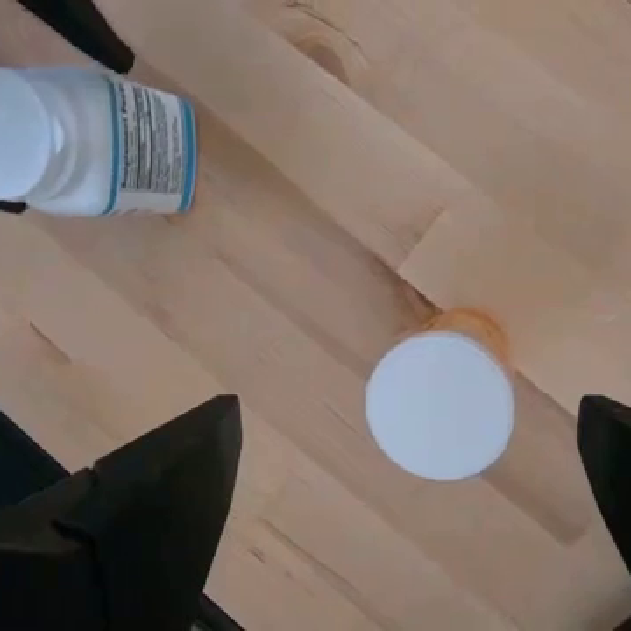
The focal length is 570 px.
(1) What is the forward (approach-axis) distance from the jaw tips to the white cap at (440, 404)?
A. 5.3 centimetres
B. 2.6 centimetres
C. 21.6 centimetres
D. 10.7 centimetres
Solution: A.
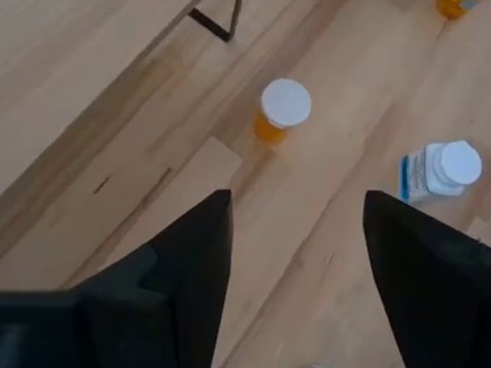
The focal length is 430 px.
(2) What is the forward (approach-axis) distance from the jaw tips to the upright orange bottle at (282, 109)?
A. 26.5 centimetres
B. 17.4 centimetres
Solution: A.
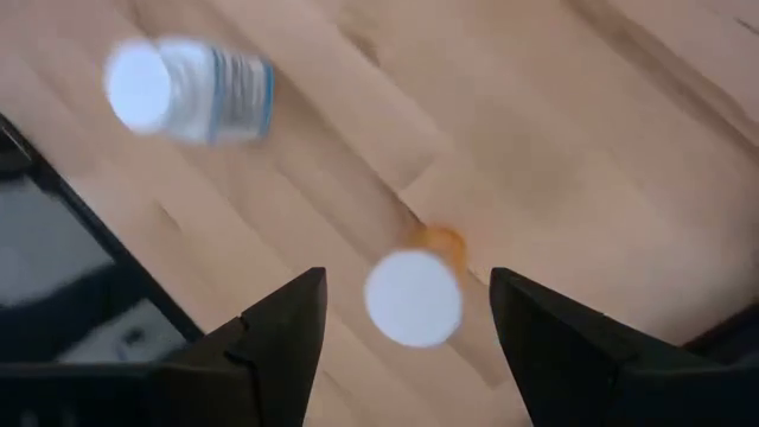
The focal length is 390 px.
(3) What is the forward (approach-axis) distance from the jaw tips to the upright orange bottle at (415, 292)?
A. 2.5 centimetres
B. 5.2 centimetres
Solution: B.
